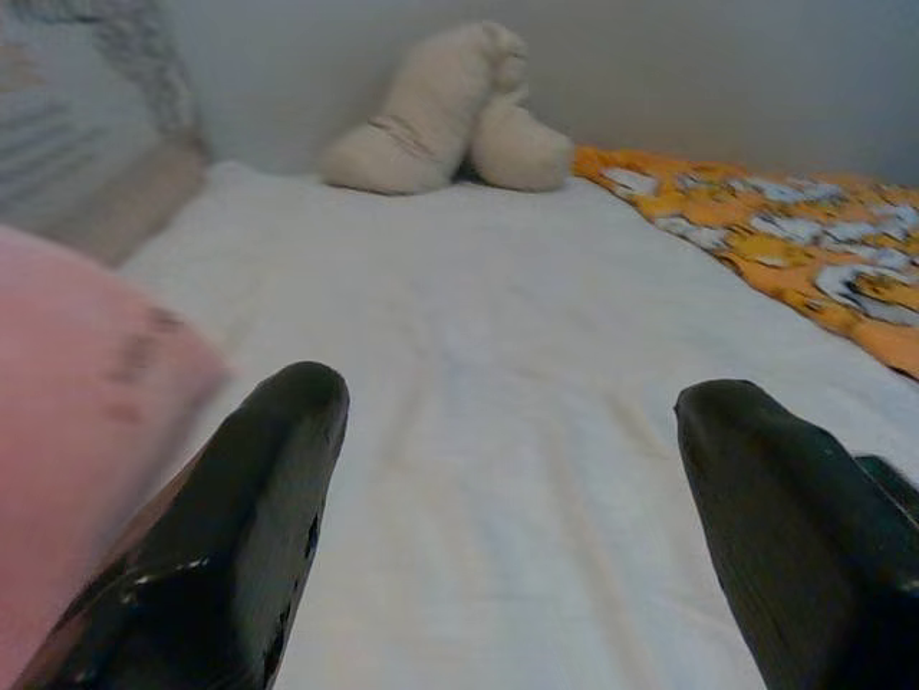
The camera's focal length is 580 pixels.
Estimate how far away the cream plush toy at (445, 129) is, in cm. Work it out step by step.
Actual span ≈ 27.0 cm
Opposite edges: (444, 30), (447, 184)
Span in the image = √((447 − 444)² + (184 − 30)²) = 154 px
Depth = focal length × actual span ÷ span in the image = 580 × 27.0 ÷ 154 = 101.7 cm
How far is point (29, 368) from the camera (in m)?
0.263
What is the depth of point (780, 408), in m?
0.084
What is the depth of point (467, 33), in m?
1.015
